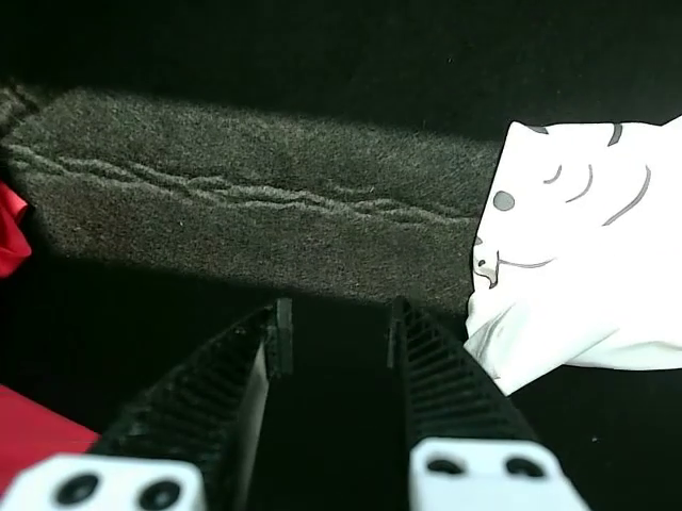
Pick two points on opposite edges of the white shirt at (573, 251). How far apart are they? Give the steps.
Physical size ≈ 12.4 cm
Endpoints: (573, 124), (573, 365)
Apparent size = 365 - 124 = 241 px
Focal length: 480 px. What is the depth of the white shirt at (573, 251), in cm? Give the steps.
Distance from the camera = focal length · physical size / apparent size = 480 · 12.4 / 241 = 24.7 cm
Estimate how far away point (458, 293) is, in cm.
25.3
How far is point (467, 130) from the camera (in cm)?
23.3
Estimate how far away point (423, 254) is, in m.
0.247
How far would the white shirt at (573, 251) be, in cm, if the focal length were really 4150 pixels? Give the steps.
Distance from the camera = focal length · physical size / apparent size = 4150 · 12.4 / 241 = 213.5 cm
